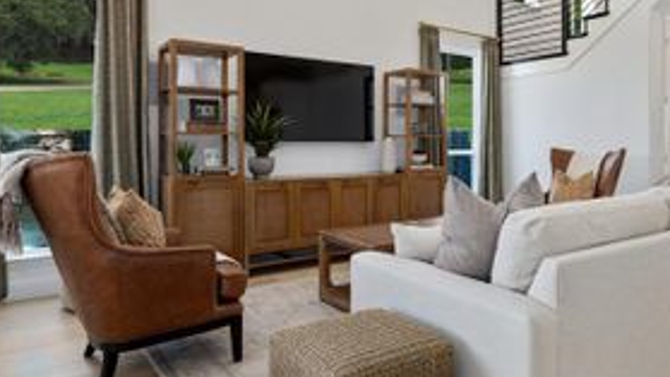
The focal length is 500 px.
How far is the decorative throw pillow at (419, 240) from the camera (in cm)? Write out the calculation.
Edges: (391, 236), (441, 237)
Real size ≈ 21.3 cm
Size in pixels = sqrt((441 - 391)^2 + (237 - 236)^2) = 50 px
Depth = focal length * real size / size in pixels = 500 * 21.3 / 50 = 213.0 cm
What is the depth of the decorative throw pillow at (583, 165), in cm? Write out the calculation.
Edges: (567, 173), (602, 153)
Real size ≈ 39.0 cm
Size in pixels = sqrt((602 - 567)^2 + (173 - 153)^2) = 40 px
Depth = focal length * real size / size in pixels = 500 * 39.0 / 40 = 487.5 cm
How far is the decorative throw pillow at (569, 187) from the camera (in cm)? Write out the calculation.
Edges: (550, 187), (595, 187)
Real size ≈ 35.5 cm
Size in pixels = 595 - 550 = 45 px
Depth = focal length * real size / size in pixels = 500 * 35.5 / 45 = 394.4 cm
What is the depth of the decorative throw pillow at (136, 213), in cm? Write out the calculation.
Edges: (108, 198), (166, 245)
Real size ≈ 37.8 cm
Size in pixels = sqrt((166 - 108)^2 + (245 - 198)^2) = 75 px
Depth = focal length * real size / size in pixels = 500 * 37.8 / 75 = 252.0 cm
